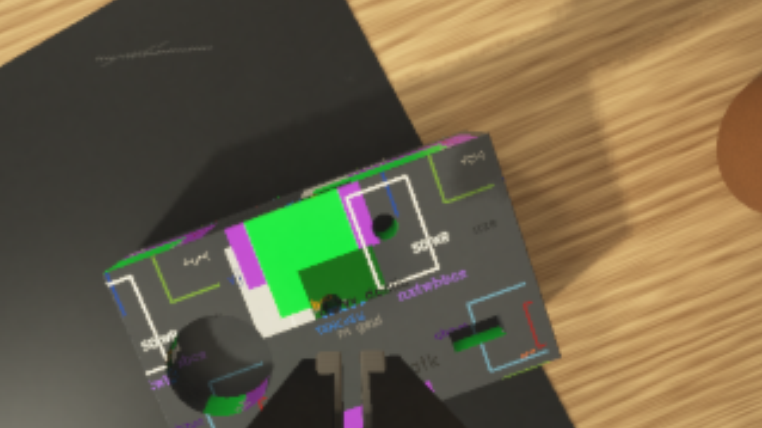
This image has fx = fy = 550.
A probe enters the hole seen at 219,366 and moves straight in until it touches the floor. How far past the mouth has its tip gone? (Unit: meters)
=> around 0.01 m
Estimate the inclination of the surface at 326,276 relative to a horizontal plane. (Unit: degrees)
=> around 0°
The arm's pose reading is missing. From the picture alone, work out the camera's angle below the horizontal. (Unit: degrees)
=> around 79°
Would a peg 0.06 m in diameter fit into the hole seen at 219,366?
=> no
